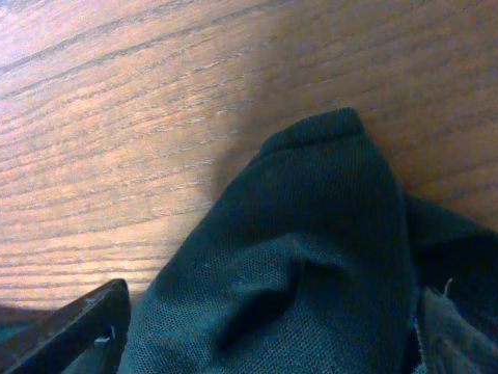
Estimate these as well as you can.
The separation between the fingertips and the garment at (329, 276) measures 0.018 m.
